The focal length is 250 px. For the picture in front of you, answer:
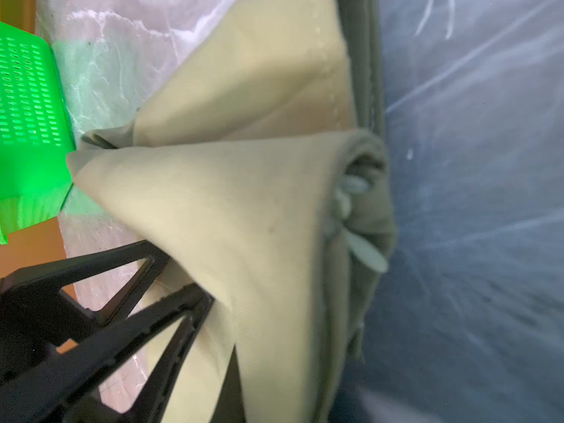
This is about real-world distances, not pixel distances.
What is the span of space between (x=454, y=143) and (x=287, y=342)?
0.206 feet

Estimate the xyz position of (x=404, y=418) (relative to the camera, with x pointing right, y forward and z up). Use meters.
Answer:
(0.041, 0.092, -0.065)

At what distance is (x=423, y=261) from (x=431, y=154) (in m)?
0.029

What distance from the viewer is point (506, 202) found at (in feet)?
0.209

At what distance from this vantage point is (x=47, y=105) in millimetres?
311

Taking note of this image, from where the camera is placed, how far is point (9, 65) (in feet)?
0.932

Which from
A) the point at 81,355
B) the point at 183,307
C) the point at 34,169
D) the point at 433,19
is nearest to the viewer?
the point at 433,19

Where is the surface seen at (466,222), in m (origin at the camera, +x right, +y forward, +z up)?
(0.048, 0.069, -0.003)

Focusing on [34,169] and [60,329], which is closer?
[60,329]

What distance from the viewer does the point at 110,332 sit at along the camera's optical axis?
9.8cm

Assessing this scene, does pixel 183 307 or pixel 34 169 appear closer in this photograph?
pixel 183 307

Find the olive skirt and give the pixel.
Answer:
(225, 200)

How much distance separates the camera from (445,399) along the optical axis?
82 millimetres

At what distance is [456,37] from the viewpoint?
6.3cm

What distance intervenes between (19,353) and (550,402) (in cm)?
18.3

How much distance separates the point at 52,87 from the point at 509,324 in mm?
486

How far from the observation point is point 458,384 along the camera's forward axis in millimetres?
79

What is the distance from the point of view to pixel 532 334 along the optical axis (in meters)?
0.066
